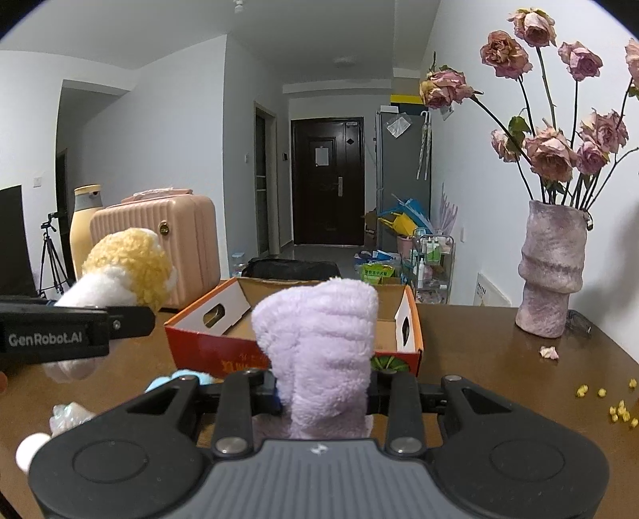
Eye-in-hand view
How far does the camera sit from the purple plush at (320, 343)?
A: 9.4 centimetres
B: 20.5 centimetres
A
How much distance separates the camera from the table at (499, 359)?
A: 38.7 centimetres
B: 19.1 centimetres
A
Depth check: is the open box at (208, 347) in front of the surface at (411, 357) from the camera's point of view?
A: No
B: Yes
A
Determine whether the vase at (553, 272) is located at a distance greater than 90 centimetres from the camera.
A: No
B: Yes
A
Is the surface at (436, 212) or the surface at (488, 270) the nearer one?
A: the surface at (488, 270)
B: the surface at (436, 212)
A
